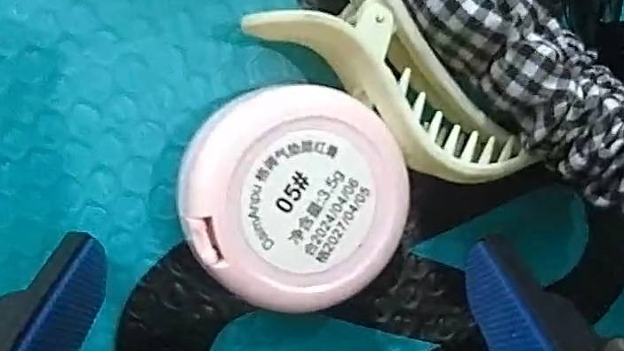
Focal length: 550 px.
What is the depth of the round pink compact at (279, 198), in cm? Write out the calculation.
True size ~ 5.3 cm
Opposite edges: (178, 198), (408, 198)
Apparent size = 408 - 178 = 230 px
Distance = focal length * true size / apparent size = 550 * 5.3 / 230 = 12.7 cm
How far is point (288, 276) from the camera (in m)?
0.116
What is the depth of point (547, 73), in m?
0.126
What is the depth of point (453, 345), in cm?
15.0
